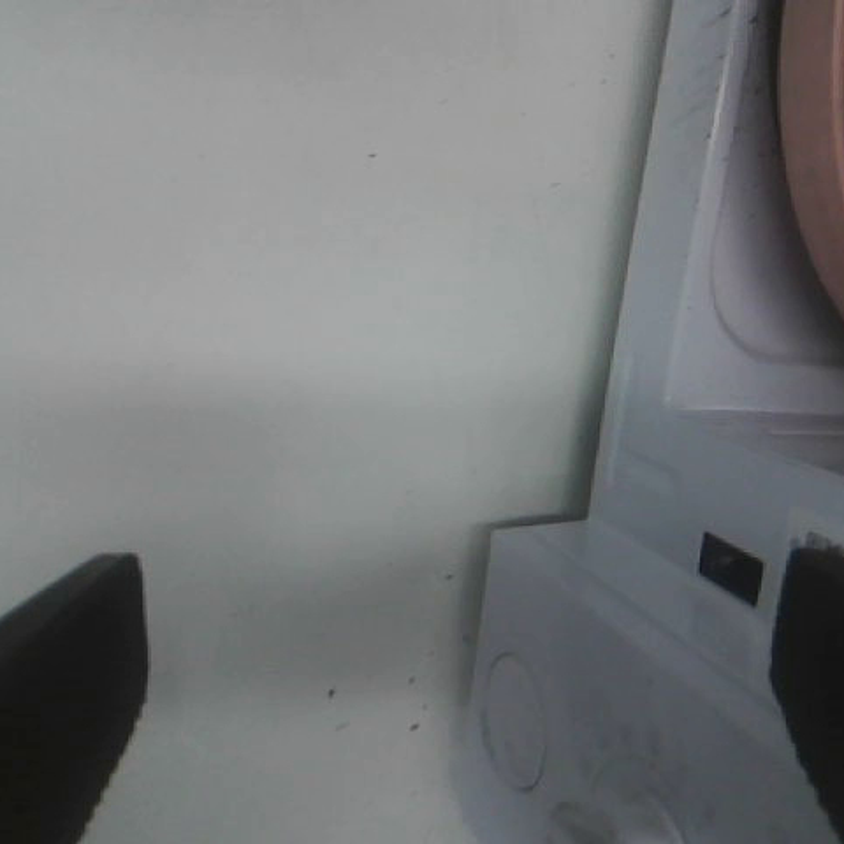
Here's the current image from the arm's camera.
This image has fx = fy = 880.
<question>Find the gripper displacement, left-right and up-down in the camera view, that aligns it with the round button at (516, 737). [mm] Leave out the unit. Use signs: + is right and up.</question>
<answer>+17, -112</answer>
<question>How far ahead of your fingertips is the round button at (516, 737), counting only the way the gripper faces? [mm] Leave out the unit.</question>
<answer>99</answer>
